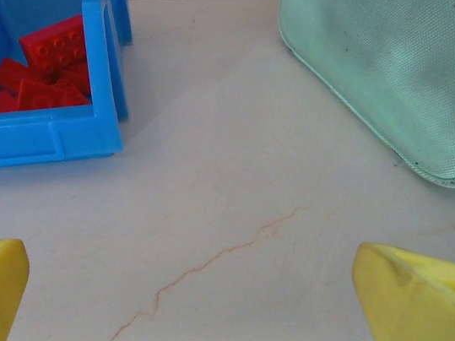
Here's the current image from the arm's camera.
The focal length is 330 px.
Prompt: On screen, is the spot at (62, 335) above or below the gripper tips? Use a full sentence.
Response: In the camera image, the spot at (62, 335) is below the gripper tips.

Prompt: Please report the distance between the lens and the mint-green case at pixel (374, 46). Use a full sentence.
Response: The estimated depth of the mint-green case at pixel (374, 46) from the camera is 9.4 inches.

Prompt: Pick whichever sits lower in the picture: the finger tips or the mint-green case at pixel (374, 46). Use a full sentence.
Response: In the picture, the finger tips appear lower than the mint-green case at pixel (374, 46).

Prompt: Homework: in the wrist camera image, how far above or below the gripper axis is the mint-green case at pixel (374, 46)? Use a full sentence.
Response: On the wrist cam picture, the mint-green case at pixel (374, 46) is away from where the fingers aim, vertically, by 1.0 inches up.

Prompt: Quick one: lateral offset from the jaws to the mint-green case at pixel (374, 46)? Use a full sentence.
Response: The TCP must translate sideways to align with the mint-green case at pixel (374, 46), by 5.3 inches to the right.

